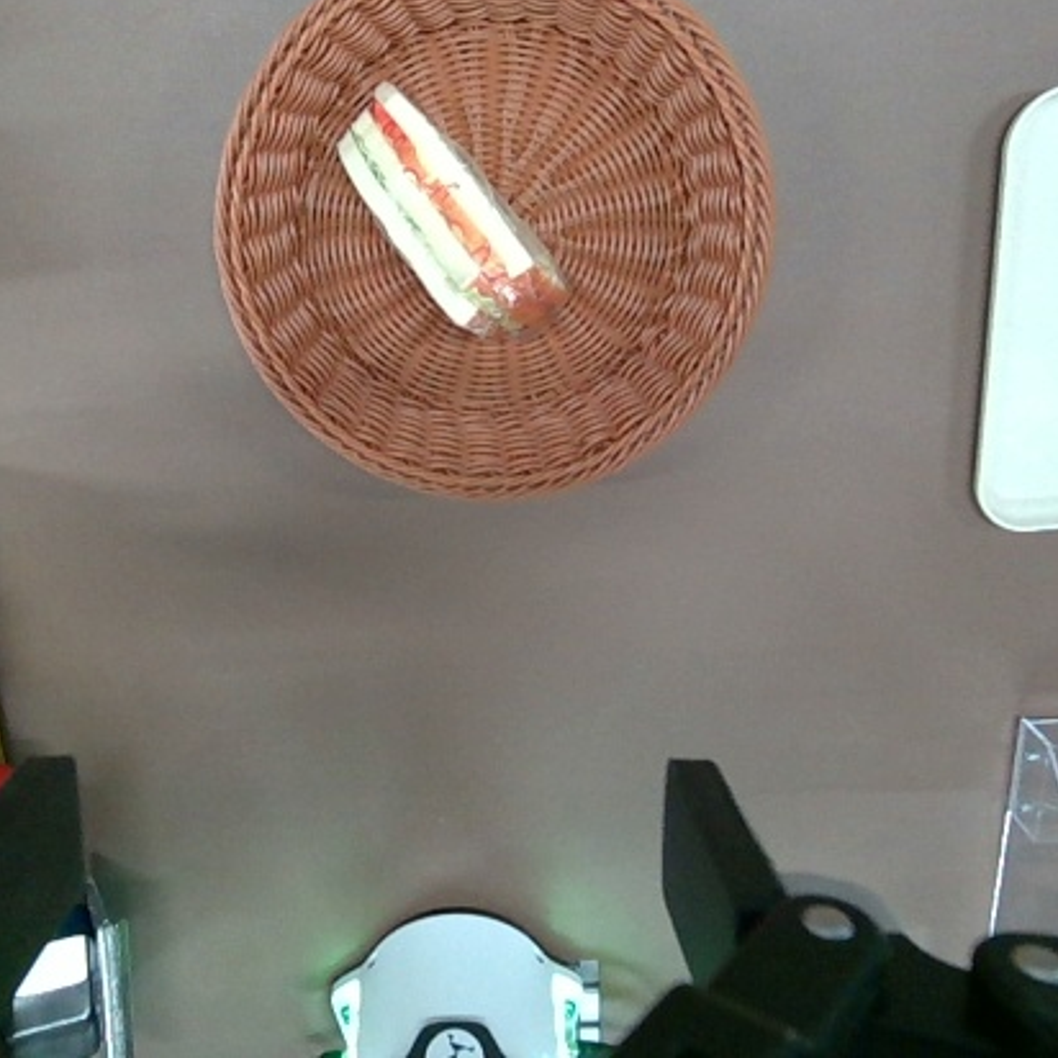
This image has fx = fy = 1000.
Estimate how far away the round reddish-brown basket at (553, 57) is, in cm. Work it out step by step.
Physical size ~ 28.9 cm
Opposite edges: (216, 214), (771, 214)
Size in pixels = 771 - 216 = 555 px
Distance from the camera = focal length * physical size / size in pixels = 1000 * 28.9 / 555 = 52.1 cm
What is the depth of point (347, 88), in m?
0.540
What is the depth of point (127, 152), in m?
0.565
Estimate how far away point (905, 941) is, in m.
0.110
